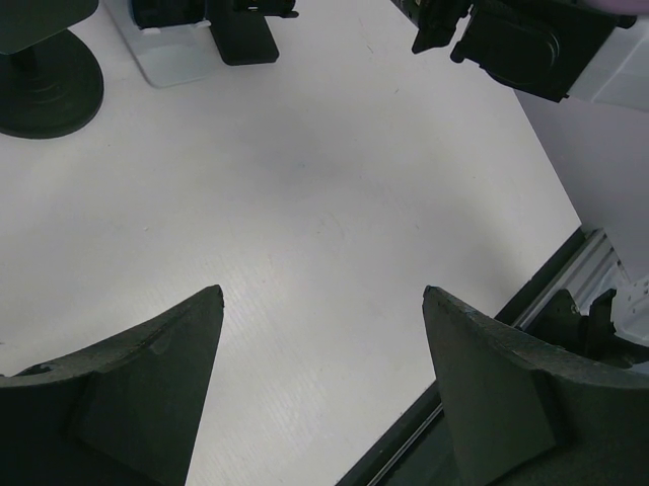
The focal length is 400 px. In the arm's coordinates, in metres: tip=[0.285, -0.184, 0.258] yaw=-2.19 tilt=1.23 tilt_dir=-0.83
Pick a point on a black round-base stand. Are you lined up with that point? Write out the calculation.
Black round-base stand: at (53, 80)
Where the gripper would land if lowered straight down: (186, 335)
Offset right in the picture ~ -0.134 m
Offset up in the picture ~ 0.204 m
Picture right, in the arm's axes = (cos(yaw), sin(yaw)) = (cos(-2.19), sin(-2.19)) = (-0.580, -0.814)
Picture up, in the arm's axes = (-sin(yaw), cos(yaw)) = (0.814, -0.580)
Move = offset right * picture right + offset up * picture up = -0.134 * (-0.580, -0.814) + 0.204 * (0.814, -0.580) = (0.244, -0.009) m
New position = tip + move = (0.285, -0.184) + (0.244, -0.009) = (0.529, -0.193) m
Distance to move = sqrt(0.244**2 + (-0.009)**2) = 0.244 m
Lined up (within 0.02 m)? 0.244 >= 0.02, so no
